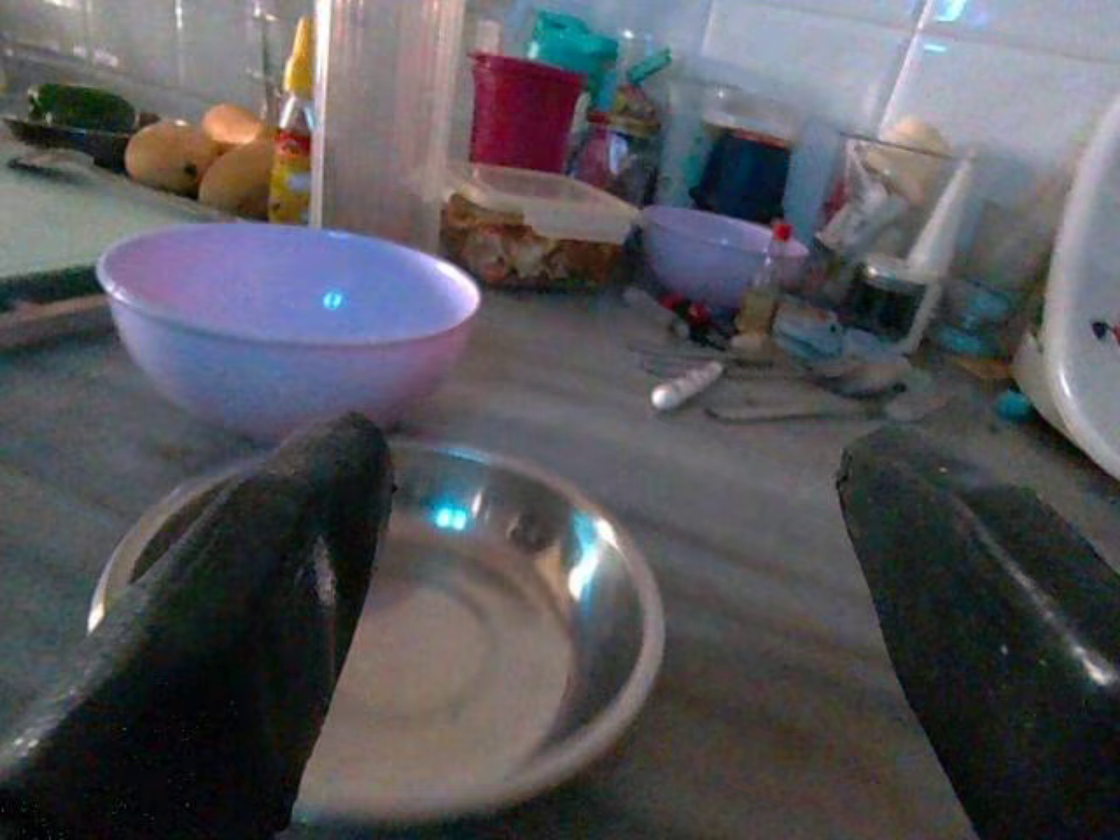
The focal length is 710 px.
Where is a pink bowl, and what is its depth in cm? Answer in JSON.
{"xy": [387, 315], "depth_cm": 35.6}
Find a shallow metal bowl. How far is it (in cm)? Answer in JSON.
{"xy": [503, 660], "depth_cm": 20.3}
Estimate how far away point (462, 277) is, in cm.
34.1
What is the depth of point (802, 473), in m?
0.358
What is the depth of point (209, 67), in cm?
90.6
